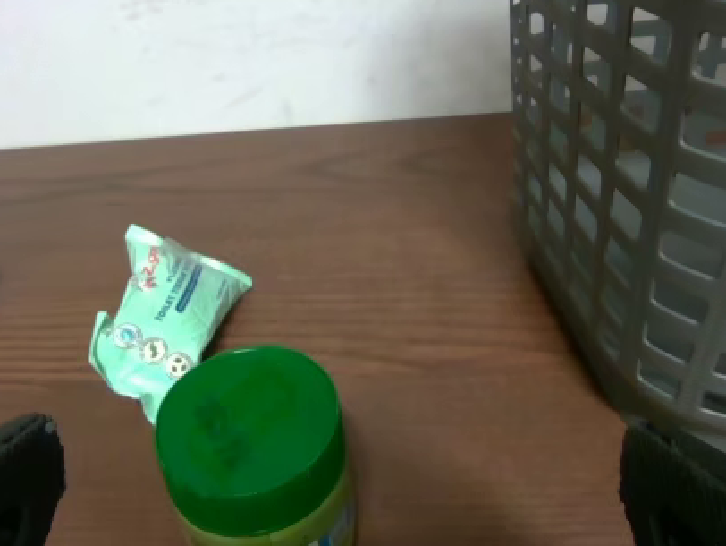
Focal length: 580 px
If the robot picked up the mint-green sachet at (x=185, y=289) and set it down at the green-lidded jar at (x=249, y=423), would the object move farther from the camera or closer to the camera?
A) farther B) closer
B
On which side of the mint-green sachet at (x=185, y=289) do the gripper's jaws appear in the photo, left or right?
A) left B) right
B
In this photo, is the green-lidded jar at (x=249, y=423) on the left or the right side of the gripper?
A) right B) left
B
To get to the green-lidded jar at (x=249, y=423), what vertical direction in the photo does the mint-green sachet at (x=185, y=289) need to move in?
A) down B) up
A
